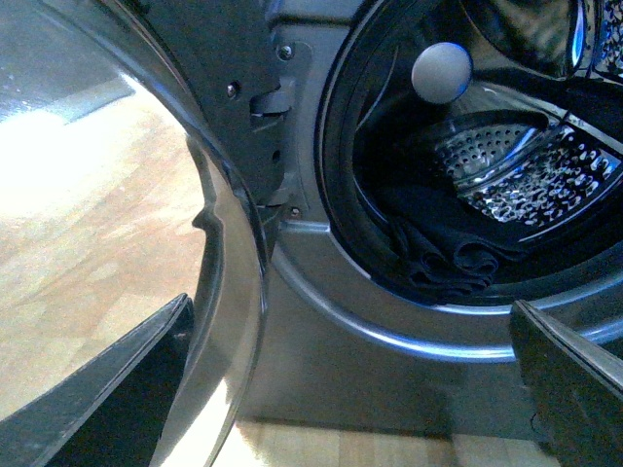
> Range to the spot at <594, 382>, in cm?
About 7.2 centimetres.
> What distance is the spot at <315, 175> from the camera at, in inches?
About 14.4 inches.
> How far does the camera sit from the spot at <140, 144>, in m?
About 0.175 metres.
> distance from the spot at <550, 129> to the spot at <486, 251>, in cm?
About 48.5 centimetres.
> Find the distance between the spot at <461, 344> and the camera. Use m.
About 0.475 metres.
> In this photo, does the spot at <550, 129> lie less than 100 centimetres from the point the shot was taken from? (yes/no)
Yes.
